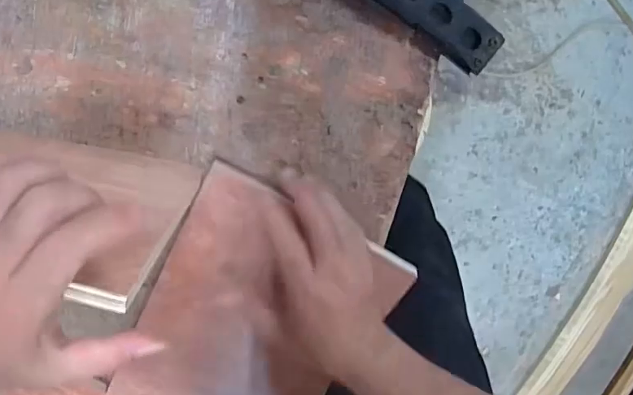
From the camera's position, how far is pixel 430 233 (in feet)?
2.921

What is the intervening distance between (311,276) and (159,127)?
0.178m

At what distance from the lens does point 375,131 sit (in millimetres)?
409

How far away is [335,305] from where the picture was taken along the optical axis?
0.372 m

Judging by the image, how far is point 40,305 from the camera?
7.55 inches

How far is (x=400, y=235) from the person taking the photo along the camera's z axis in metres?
0.774

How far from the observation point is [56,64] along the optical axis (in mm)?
379

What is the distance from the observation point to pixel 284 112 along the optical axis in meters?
0.402

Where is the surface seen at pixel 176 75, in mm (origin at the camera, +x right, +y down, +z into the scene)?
(-108, -103, 390)

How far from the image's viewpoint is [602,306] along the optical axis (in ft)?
4.328

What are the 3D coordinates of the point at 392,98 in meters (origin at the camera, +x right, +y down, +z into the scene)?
(0.064, -0.081, 0.399)

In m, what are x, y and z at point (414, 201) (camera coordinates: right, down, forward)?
(0.193, 0.002, 0.970)

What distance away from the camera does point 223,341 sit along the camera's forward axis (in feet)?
1.511
